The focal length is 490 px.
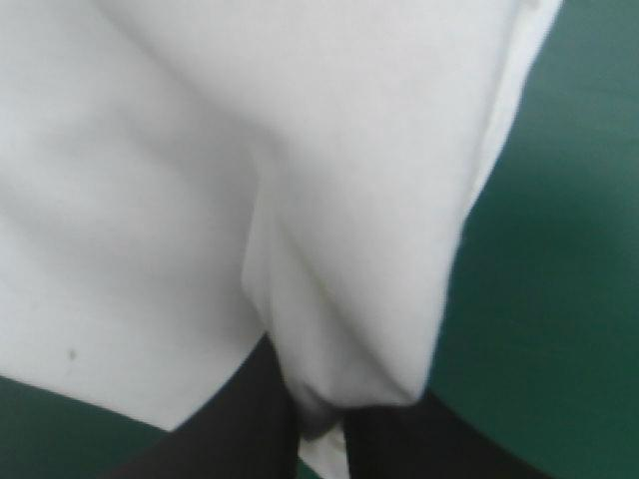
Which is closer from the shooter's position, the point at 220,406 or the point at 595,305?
the point at 220,406

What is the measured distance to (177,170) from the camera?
10.7 centimetres

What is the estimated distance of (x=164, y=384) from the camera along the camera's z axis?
135mm

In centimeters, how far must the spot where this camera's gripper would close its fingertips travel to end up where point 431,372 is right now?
2.8

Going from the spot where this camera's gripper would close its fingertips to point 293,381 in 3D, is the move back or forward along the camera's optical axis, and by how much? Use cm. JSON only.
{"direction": "back", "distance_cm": 3.4}

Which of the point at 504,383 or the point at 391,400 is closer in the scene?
the point at 391,400

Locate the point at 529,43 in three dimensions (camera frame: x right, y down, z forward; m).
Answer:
(0.037, -0.030, 0.086)

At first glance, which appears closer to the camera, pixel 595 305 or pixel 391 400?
pixel 391 400

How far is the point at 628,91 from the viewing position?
87mm

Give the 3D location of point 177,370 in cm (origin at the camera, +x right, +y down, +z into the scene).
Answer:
(-3.8, 4.1, 13.2)

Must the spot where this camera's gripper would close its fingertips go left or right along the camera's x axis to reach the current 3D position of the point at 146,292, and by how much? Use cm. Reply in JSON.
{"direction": "left", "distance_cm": 4.4}

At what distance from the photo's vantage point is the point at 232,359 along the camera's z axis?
128 mm

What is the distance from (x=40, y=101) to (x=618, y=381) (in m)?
0.141

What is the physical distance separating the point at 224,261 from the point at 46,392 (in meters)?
0.076

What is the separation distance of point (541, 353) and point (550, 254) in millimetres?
26

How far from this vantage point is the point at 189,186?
0.354 feet

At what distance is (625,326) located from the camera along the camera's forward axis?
0.108 meters

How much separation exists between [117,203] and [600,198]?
0.332ft

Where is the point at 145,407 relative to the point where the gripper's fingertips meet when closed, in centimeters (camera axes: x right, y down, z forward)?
(-5.0, 2.2, 1.8)

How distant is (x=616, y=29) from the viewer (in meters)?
0.083

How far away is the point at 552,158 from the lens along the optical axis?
0.307 ft

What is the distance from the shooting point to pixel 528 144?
3.68 inches

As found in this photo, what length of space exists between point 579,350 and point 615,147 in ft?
0.158

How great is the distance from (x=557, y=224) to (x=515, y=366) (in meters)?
0.038

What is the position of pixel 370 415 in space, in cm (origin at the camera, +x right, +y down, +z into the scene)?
(0.8, 3.1, 7.7)
